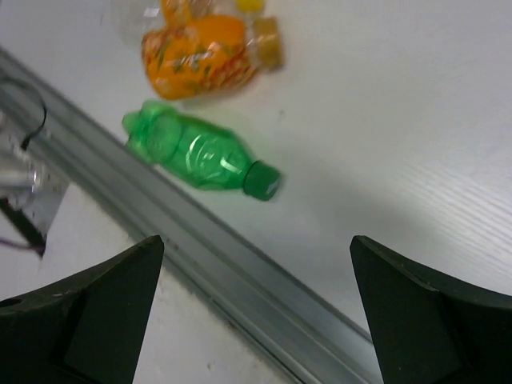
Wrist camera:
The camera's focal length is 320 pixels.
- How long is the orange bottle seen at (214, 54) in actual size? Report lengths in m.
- Maybe 0.114 m.
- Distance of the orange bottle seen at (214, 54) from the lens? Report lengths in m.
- Its depth is about 0.252 m.
